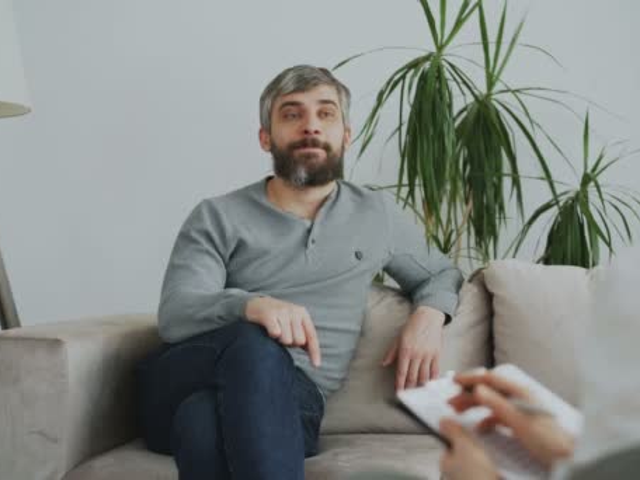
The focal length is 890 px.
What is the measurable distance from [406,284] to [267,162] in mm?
939

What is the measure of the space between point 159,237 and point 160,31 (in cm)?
70

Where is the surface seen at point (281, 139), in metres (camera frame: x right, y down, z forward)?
(-0.10, -0.25, 2.24)

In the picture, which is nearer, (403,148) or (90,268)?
(403,148)

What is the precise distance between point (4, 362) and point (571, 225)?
4.90 feet

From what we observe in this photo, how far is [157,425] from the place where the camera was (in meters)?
1.84

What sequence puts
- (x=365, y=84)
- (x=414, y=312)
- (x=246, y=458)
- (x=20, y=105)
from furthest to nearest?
(x=365, y=84) → (x=20, y=105) → (x=414, y=312) → (x=246, y=458)

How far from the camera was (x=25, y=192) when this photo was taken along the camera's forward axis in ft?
10.2

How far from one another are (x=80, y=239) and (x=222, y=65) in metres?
0.78

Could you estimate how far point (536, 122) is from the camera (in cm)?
276

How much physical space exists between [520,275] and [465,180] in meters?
0.56

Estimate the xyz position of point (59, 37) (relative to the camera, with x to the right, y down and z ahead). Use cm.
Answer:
(-90, -70, 309)

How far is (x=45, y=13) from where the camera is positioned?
3.09 meters

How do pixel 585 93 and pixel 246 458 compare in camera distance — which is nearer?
pixel 246 458

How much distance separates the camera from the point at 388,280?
2946 mm

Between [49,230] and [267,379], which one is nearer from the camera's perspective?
[267,379]

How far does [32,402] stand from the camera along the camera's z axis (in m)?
1.79

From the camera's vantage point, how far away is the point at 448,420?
36.1 inches

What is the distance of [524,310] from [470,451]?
1.22 meters

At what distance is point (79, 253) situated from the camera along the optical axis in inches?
122

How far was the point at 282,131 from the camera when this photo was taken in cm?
224

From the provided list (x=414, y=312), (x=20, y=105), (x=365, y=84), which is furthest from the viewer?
(x=365, y=84)

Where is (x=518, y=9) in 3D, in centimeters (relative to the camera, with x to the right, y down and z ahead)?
(63, -73, 281)
